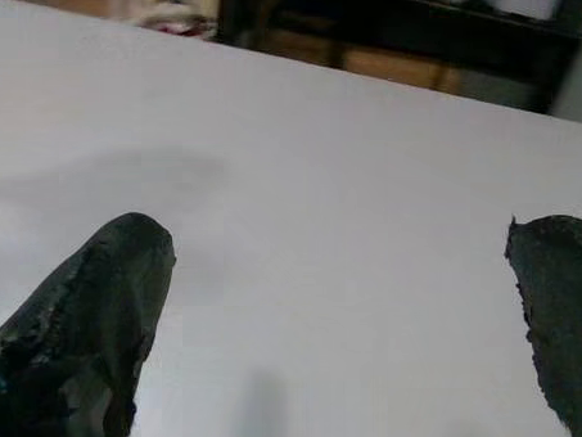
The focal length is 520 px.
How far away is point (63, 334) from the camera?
0.068 meters

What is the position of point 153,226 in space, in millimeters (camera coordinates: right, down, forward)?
(-24, 1, 94)

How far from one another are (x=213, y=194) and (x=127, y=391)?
28.5cm

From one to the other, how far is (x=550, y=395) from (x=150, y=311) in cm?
6.9

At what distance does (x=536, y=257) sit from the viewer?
0.302 ft

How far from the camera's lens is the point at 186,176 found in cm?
37.7

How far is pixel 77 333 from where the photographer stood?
70 millimetres

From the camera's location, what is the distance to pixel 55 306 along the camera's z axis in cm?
6.8

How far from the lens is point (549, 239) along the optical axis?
0.088 metres

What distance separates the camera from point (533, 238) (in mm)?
93

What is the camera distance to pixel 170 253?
102 millimetres

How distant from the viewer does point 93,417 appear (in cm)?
7.1

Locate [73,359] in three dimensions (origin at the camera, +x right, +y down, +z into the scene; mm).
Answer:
(-28, 18, 69)

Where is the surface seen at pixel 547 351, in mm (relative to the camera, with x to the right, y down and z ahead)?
(43, 22, 87)
